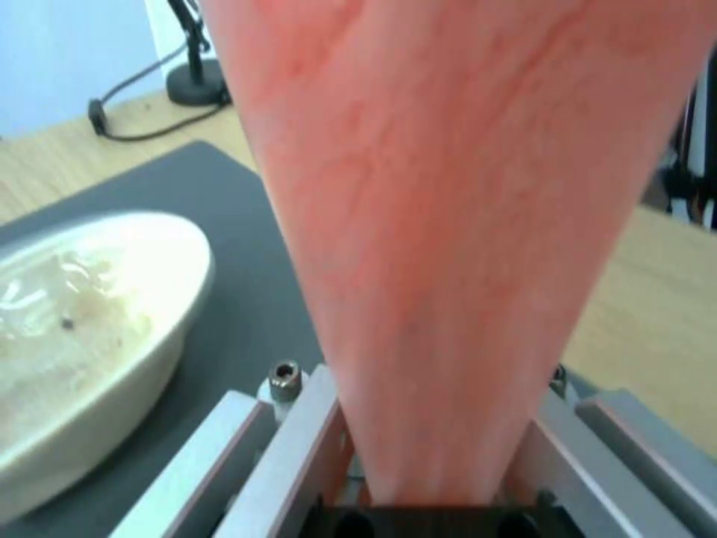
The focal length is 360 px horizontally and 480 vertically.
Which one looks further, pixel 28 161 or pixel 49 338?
pixel 28 161

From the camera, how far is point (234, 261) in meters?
0.358

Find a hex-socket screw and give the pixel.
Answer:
(285, 371)

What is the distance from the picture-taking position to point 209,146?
512 mm

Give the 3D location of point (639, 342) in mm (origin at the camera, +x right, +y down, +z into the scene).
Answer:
(234, 46, 300)

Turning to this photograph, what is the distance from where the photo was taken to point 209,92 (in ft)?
1.978

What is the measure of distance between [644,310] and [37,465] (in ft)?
1.445

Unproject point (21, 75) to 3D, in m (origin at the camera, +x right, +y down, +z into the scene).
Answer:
(-0.758, -0.325, 0.811)

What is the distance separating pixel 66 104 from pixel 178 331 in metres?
0.970

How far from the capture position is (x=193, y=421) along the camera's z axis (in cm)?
25.1

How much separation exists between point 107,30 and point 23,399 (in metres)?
0.961

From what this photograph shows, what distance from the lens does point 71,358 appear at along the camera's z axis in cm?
24.8

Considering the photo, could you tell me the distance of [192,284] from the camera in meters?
0.241

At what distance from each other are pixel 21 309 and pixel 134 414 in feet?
0.347

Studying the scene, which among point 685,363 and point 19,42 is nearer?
point 685,363

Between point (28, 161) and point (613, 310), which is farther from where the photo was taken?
point (28, 161)

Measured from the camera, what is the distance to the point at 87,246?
26.7cm

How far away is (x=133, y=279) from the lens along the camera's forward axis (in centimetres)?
27.2
